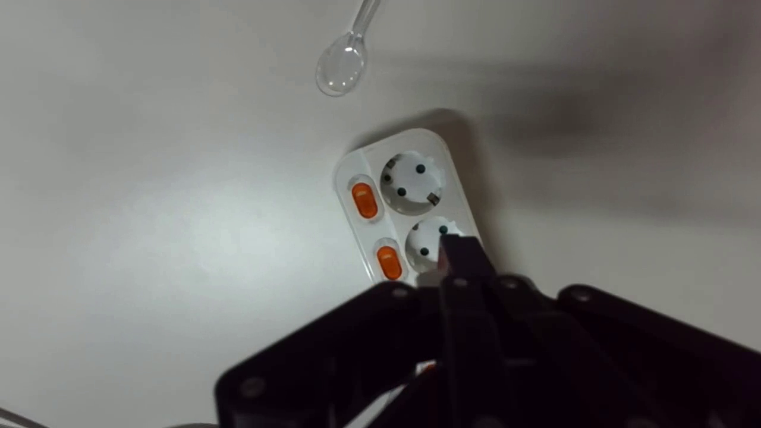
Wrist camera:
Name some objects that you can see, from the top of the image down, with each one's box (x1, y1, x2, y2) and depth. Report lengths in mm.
clear plastic spoon: [316, 0, 380, 97]; 284 mm
white power strip: [334, 128, 480, 284]; 279 mm

